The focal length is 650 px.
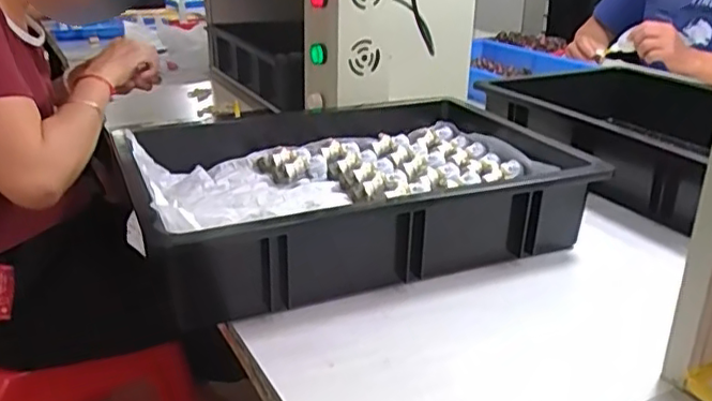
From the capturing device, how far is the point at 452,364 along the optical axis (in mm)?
492

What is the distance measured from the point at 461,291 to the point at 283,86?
0.596 m

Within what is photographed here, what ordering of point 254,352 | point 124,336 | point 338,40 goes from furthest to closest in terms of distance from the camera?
point 124,336, point 338,40, point 254,352

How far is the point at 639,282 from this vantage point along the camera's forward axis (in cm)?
64.9

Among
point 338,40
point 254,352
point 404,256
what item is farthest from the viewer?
point 338,40

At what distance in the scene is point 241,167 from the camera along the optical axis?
2.484 ft

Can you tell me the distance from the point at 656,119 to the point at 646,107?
0.136 ft

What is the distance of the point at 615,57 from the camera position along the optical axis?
142.1cm

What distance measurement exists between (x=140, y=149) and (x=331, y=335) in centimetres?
30.2

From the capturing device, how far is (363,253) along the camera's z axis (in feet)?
1.839

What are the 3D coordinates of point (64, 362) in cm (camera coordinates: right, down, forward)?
(-43.7, 24.3, 97.1)

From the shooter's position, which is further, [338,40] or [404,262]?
[338,40]

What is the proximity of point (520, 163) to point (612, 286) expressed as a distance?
0.174 m

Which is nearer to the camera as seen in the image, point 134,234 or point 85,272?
point 134,234

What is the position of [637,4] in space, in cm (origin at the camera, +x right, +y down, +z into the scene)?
(67.7, -47.0, 156.0)

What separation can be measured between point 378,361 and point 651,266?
35.2cm

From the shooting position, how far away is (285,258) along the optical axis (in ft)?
1.727

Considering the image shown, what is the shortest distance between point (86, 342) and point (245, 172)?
42.9 centimetres

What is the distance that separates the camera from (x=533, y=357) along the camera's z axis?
509 mm

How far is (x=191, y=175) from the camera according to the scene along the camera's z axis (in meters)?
0.737

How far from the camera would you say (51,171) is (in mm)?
770

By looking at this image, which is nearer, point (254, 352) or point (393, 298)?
point (254, 352)

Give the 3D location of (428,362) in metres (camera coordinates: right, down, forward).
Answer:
(0.055, 0.123, 0.495)
